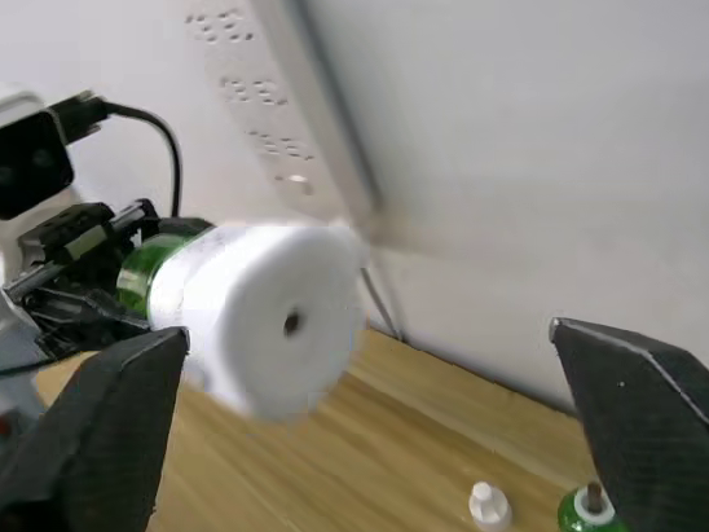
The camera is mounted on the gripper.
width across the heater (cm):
7.2
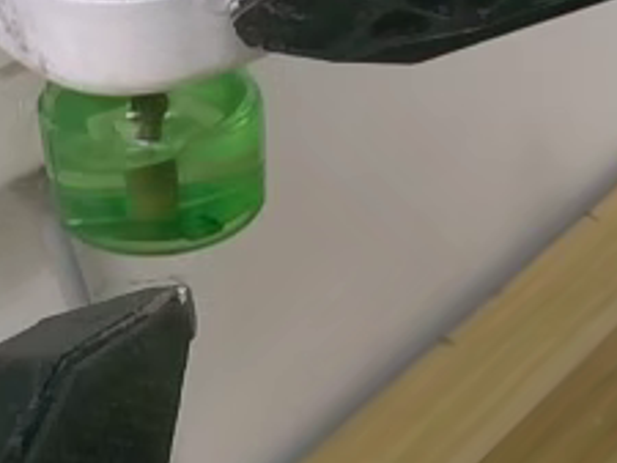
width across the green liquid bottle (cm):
3.8
